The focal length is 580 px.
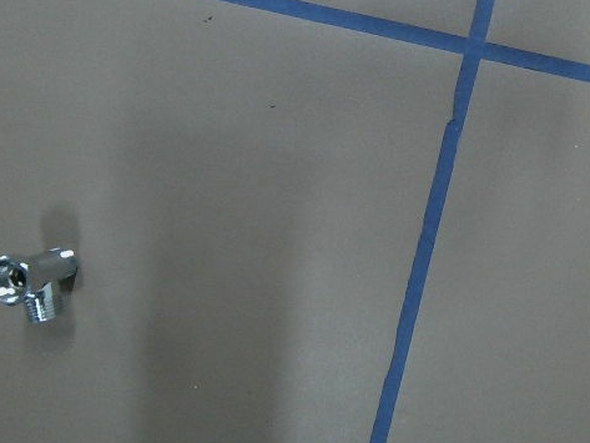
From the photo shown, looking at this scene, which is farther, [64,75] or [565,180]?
[64,75]

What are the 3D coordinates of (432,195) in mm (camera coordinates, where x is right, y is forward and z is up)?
(83, 343, 16)

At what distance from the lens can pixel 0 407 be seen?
0.384 meters

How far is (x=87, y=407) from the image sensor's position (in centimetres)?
37.8

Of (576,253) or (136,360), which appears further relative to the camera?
(136,360)

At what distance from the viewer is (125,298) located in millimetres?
369

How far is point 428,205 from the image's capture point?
13.52 inches

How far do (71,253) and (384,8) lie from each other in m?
0.243

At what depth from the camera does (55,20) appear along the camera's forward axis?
36.0cm

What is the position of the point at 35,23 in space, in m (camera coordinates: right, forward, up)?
(-0.158, 0.361, 0.121)

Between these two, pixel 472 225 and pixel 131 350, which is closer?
pixel 472 225

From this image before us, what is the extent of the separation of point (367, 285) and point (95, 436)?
197mm

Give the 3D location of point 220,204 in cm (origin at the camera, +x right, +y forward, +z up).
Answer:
(-4.6, 35.8, 1.1)

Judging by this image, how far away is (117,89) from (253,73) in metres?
0.084

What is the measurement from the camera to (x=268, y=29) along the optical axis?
1.135ft

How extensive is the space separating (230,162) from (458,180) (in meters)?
0.139

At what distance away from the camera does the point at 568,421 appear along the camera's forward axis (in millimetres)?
345

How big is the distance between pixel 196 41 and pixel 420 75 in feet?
0.449

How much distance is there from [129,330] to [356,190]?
166 millimetres

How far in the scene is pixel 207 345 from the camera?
366mm

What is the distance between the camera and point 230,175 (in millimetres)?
356
